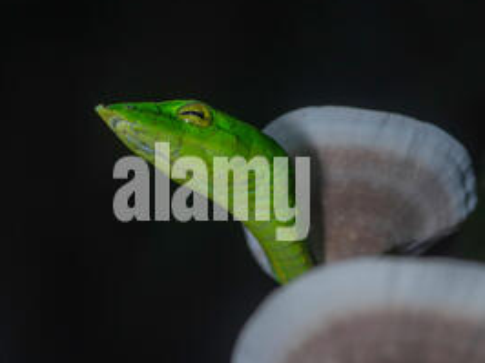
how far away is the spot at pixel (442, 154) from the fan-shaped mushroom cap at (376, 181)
1.4 centimetres.

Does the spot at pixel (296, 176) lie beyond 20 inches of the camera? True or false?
False.

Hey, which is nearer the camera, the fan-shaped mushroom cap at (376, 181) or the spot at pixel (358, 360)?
The spot at pixel (358, 360).

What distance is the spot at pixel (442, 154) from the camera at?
21.0 centimetres.

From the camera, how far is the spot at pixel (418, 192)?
21.0 centimetres.

